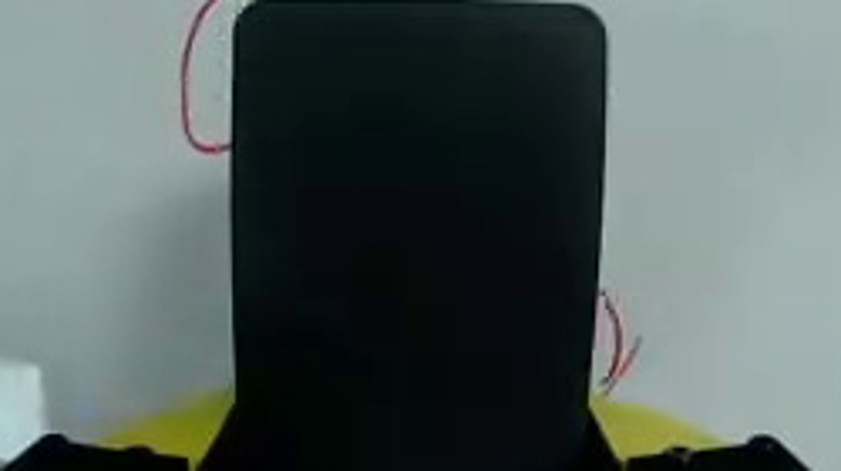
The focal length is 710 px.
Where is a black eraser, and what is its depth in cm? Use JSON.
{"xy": [418, 233], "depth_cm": 8.6}
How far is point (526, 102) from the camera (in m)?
0.085
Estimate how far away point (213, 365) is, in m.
0.178
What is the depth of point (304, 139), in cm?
8.7
